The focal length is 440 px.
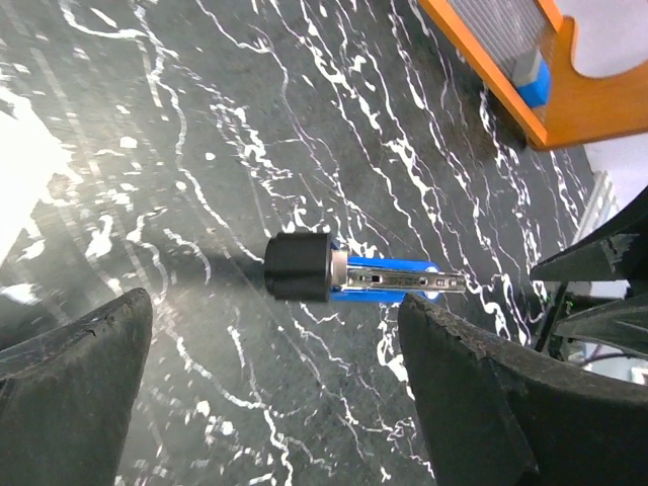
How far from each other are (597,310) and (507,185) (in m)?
0.23

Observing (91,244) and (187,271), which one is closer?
(91,244)

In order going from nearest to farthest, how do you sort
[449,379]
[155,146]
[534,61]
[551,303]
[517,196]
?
[449,379], [155,146], [534,61], [517,196], [551,303]

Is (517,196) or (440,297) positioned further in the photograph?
(517,196)

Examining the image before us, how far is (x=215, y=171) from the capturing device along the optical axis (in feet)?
0.84

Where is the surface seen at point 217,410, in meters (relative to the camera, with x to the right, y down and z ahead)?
(-0.063, 0.099, 0.251)

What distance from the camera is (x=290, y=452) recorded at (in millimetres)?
289

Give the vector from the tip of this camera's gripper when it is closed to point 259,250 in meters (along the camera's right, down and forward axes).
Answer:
(-0.024, -0.014, 0.129)

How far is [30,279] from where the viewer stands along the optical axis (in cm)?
18.7

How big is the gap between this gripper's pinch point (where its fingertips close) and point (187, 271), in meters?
0.11

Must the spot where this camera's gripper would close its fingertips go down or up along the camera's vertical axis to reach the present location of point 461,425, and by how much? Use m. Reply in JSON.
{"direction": "down", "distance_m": 0.021}

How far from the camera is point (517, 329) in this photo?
531 millimetres

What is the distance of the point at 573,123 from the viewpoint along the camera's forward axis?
52.4cm

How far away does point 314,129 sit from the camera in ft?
1.03

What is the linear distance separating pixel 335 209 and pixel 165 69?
15.0cm

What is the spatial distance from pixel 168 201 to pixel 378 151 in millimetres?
189

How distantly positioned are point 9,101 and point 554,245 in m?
0.62

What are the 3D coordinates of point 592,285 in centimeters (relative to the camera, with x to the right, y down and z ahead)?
(35.2, 5.6, 60.9)

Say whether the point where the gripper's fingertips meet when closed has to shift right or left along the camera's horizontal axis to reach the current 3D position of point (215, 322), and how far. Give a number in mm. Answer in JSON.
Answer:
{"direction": "left", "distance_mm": 47}

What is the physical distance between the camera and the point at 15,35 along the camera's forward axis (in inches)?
7.34

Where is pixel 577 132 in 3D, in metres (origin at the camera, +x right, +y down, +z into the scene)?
(0.282, -0.124, 0.517)

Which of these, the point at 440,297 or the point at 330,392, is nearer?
the point at 330,392

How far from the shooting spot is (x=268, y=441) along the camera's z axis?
277 millimetres

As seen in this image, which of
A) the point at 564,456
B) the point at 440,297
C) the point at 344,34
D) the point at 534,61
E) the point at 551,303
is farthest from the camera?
the point at 551,303

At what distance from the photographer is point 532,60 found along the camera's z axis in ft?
1.62

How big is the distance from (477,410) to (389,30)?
0.36 meters

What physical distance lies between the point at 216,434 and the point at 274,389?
4.8 cm
